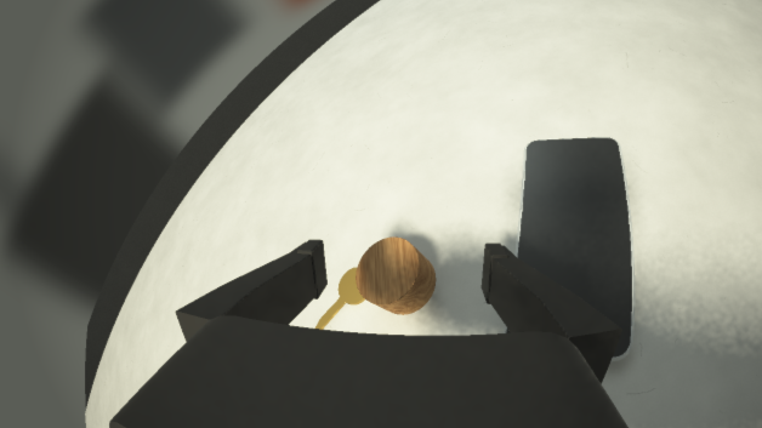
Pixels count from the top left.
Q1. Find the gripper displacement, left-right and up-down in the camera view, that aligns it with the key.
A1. Adjust 4.6 centimeters left and 4.9 centimeters down.

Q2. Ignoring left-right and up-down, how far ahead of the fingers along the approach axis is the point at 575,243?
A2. Approx. 1.4 centimeters.

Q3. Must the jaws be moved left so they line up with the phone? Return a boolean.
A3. False

